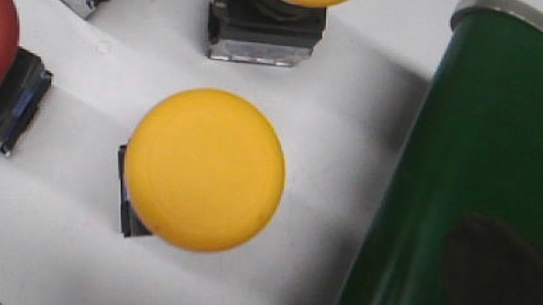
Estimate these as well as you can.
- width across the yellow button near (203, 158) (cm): 3.8
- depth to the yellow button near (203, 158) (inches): 5.8
